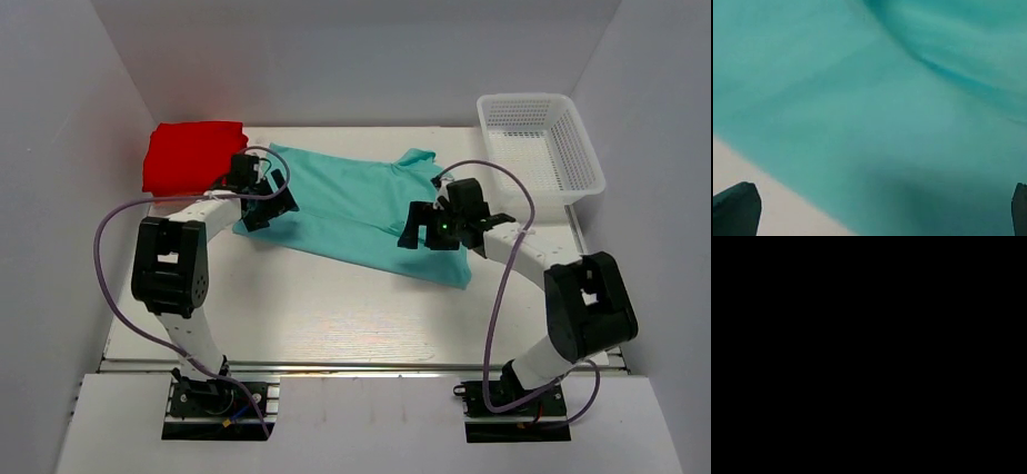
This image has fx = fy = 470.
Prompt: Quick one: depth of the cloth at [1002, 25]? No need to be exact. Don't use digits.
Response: one hundred ninety-four millimetres

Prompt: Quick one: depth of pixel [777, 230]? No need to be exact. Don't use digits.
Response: two hundred sixty-nine millimetres

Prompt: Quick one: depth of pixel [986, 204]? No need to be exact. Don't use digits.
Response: two hundred ten millimetres

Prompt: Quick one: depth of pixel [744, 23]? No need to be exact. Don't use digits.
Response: two hundred fifty-five millimetres

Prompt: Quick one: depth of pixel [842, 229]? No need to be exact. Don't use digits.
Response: two hundred forty-nine millimetres

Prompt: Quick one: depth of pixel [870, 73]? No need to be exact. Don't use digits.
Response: two hundred twenty-five millimetres

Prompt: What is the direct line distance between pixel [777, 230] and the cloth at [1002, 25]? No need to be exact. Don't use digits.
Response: one hundred sixty-five millimetres

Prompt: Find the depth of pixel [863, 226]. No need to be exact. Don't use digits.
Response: two hundred forty-three millimetres

